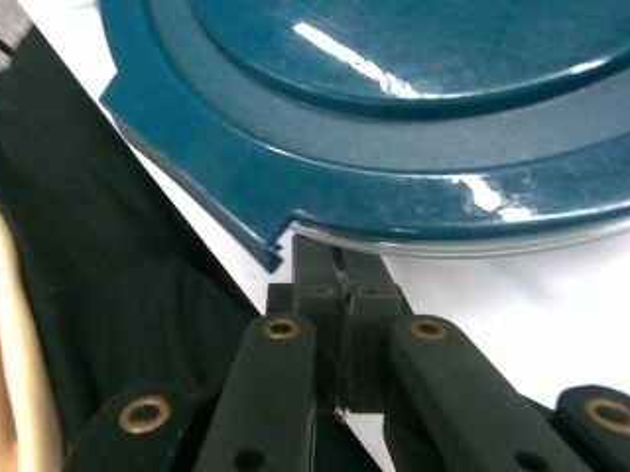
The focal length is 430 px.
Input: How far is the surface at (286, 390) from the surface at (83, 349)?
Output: approximately 22 cm
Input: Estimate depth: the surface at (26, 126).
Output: approximately 29 cm
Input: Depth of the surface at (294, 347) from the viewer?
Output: approximately 7 cm
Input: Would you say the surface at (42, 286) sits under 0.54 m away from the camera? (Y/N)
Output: Y
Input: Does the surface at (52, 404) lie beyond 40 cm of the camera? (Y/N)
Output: N
